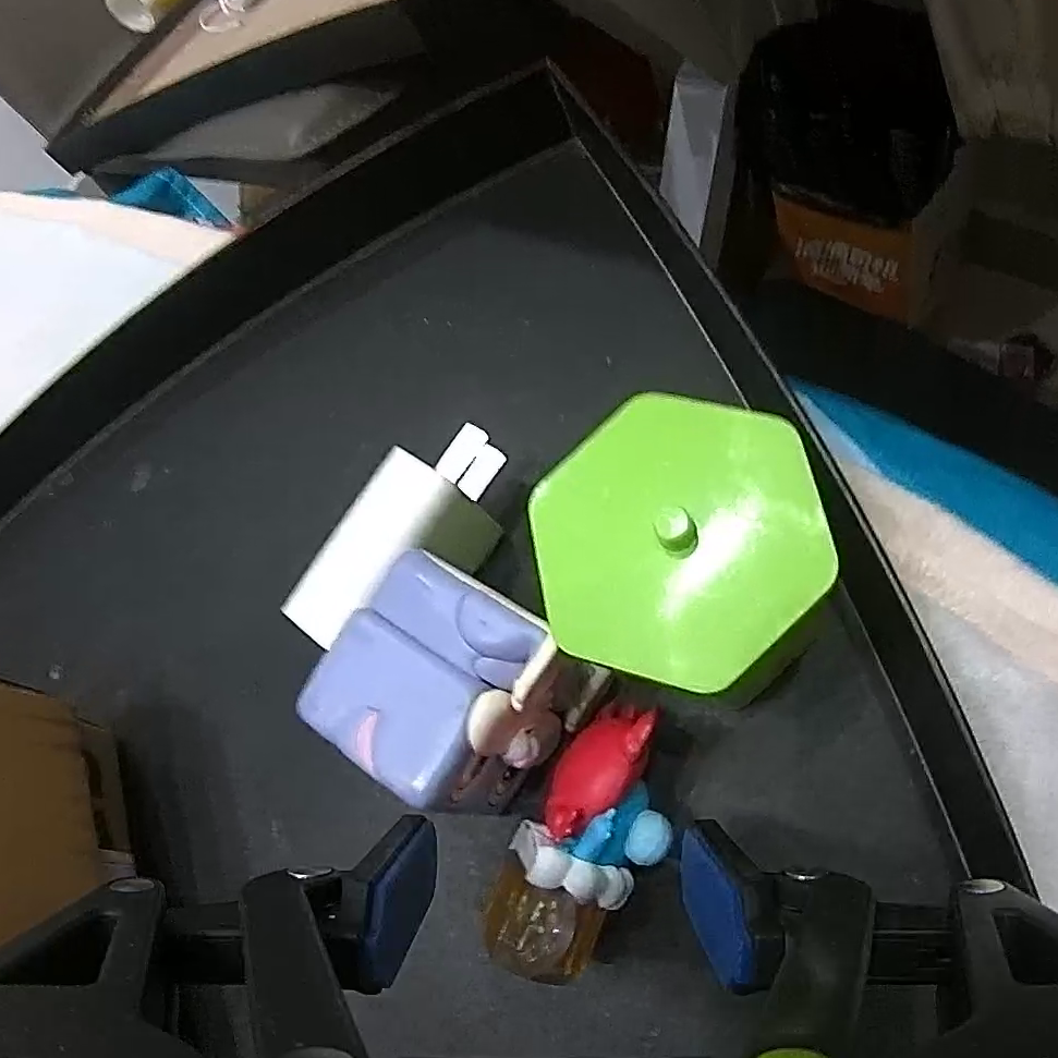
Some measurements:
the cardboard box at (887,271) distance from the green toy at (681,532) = 0.485 meters
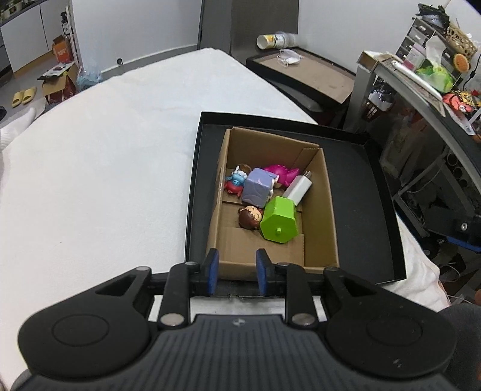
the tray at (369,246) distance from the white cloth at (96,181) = 0.513 meters
